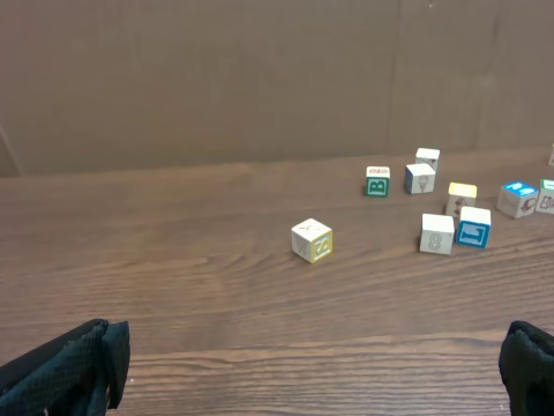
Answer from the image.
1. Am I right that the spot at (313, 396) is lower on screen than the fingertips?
Yes
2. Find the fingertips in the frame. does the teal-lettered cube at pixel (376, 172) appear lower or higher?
Higher
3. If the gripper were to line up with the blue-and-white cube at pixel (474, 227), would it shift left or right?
Right
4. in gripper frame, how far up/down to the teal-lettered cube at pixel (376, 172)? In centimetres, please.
Down by 10.1 centimeters
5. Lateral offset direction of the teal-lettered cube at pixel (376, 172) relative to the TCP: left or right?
Right
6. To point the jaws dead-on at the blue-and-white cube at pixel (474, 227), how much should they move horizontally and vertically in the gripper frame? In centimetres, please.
Right by 17.8 centimeters, then down by 11.2 centimeters
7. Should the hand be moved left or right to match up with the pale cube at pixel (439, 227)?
Right
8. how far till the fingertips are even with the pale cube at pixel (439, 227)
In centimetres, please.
~26.2 centimeters
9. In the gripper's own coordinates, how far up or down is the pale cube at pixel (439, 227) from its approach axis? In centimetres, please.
Down by 11.1 centimeters
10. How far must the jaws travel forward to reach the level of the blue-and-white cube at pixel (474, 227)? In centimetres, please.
~26.5 centimeters
